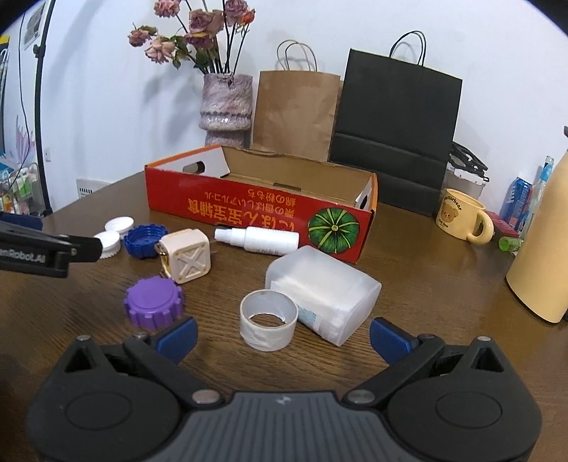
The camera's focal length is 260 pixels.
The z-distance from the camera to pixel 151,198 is thirty-seven centimetres.
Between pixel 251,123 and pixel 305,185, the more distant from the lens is pixel 251,123.
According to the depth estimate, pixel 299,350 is twenty centimetres from the camera.
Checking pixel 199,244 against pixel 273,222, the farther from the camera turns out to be pixel 273,222.
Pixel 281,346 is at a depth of twenty centimetres.
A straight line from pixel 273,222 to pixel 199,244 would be eleven centimetres long.
